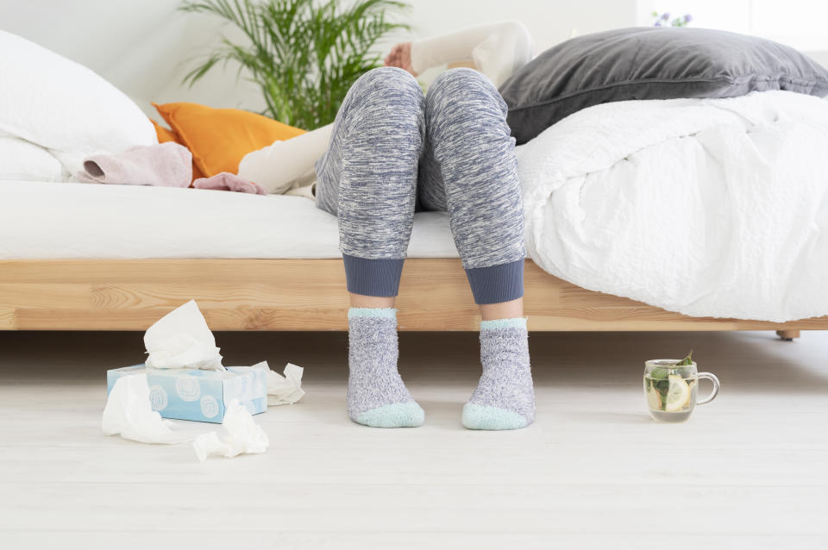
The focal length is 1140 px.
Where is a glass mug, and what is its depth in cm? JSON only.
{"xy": [674, 389], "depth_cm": 160.9}
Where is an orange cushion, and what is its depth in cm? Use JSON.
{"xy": [222, 134], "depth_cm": 248.4}
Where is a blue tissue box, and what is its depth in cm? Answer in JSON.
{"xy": [199, 390], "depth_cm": 164.6}
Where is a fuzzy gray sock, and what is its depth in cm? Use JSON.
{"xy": [377, 371], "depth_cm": 162.7}
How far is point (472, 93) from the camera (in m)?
1.616
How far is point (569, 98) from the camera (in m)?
1.912
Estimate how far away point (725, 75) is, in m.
1.786
